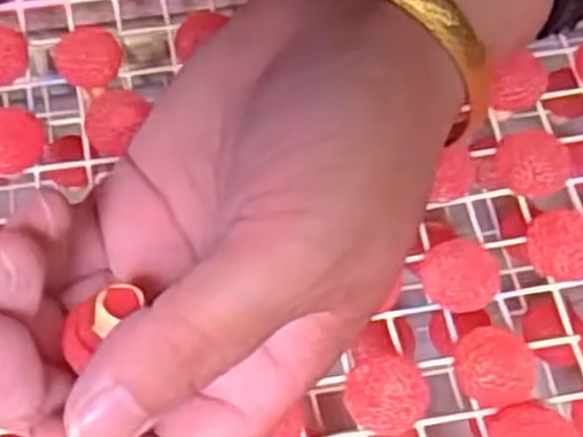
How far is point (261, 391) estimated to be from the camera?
203 mm

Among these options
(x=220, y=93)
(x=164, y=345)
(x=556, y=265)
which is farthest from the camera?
(x=556, y=265)

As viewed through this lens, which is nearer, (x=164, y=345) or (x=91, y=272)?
(x=164, y=345)

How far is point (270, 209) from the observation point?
177mm

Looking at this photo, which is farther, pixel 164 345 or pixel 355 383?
pixel 355 383

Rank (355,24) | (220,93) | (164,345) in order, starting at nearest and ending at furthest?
(164,345) < (355,24) < (220,93)

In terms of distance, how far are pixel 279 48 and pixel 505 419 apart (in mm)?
113

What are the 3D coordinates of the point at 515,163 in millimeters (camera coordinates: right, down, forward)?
(67, -17, 268)

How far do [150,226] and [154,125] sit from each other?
2.8 centimetres

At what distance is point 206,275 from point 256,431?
0.156 ft

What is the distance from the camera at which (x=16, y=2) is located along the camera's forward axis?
290 mm

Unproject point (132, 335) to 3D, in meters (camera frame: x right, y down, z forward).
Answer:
(-0.032, 0.024, 0.176)

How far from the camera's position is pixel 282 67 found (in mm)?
198

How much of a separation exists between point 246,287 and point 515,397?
3.78 inches

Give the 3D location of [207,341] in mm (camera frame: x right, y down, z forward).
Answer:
(-17, 24, 175)

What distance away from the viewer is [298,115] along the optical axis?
7.31 inches

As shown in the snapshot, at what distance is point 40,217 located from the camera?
0.639 feet

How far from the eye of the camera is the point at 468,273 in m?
0.252

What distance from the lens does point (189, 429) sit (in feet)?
0.663

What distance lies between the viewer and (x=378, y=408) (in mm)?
234

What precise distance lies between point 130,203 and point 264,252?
0.201ft

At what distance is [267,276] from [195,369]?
0.078 ft

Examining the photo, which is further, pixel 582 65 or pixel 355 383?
pixel 582 65
